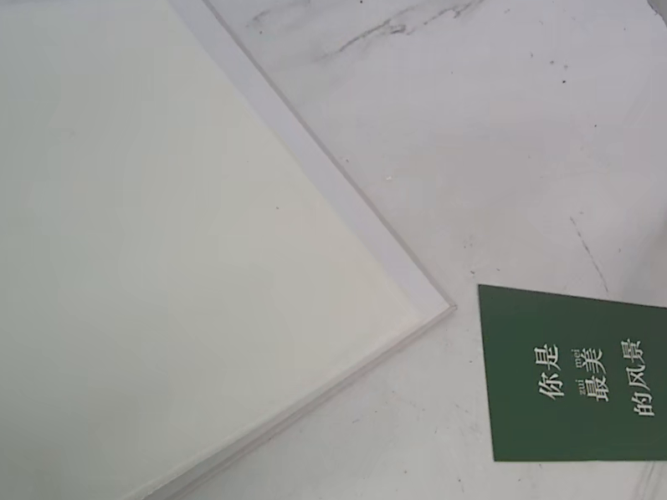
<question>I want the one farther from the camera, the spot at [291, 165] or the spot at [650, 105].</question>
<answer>The spot at [650, 105].</answer>
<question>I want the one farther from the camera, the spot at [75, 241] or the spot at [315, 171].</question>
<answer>The spot at [315, 171].</answer>
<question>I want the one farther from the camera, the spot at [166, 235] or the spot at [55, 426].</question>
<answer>The spot at [166, 235].</answer>
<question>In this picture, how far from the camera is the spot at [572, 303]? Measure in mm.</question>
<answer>325 mm.</answer>
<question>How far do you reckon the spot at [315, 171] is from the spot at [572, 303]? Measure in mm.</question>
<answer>167 mm.</answer>
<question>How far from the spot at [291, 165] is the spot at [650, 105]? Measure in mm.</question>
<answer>319 mm.</answer>
